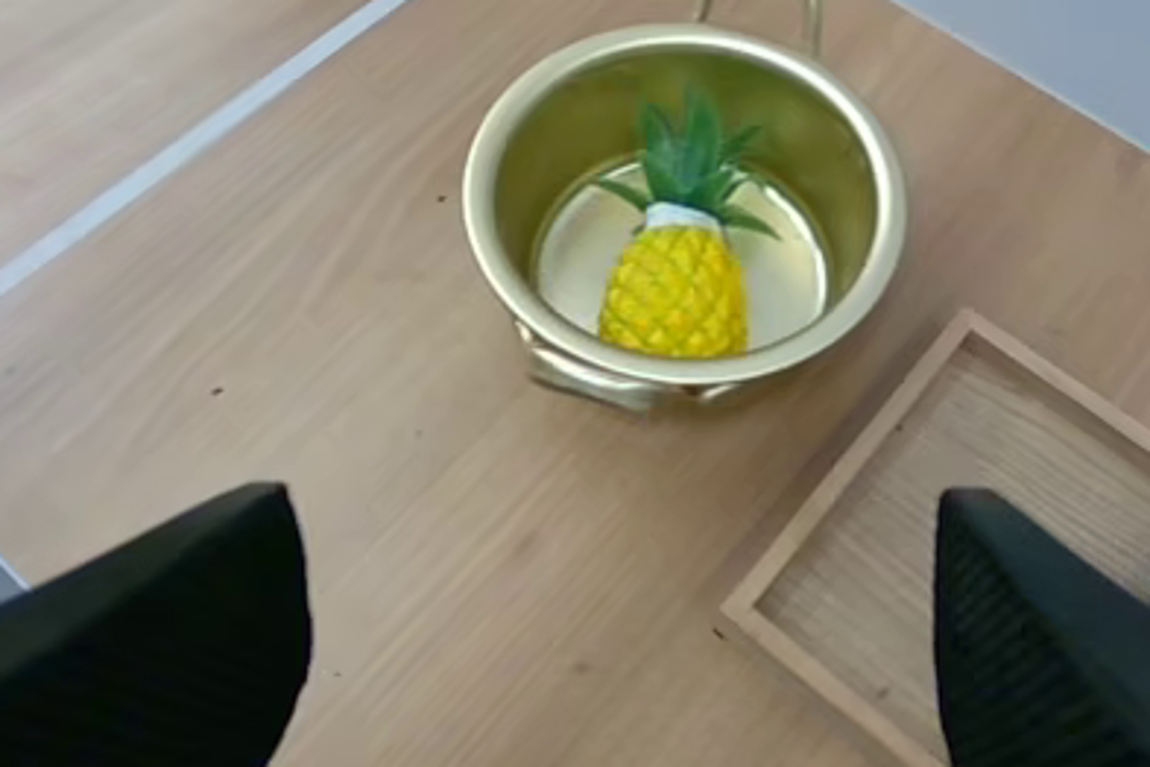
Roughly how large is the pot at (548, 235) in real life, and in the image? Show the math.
Physical size ≈ 16.1 cm
Edges: (494, 288), (866, 111)
Apparent size = √((866 - 494)² + (288 - 111)²) = 412 px
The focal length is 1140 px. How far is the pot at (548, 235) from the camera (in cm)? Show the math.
Distance from the camera = focal length · physical size / apparent size = 1140 · 16.1 / 412 = 44.5 cm
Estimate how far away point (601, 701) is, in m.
0.389
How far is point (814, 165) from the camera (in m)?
0.481
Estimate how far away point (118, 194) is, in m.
0.484
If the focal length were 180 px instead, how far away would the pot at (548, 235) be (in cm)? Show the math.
Distance from the camera = focal length · physical size / apparent size = 180 · 16.1 / 412 = 7.0 cm
